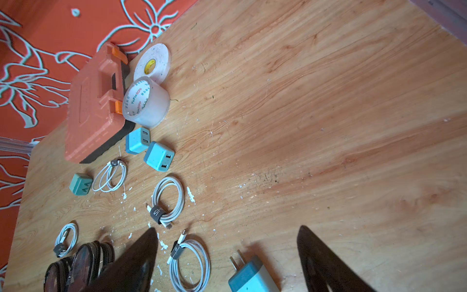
Would a 3 centimetres slot accommodate the teal plug at (x=80, y=186) widthwise? (yes/no) no
What distance separates the teal plug at (x=80, y=186) from the camera? Tell me briefly. From the lens, the teal plug at (x=80, y=186) is about 39.8 centimetres away.
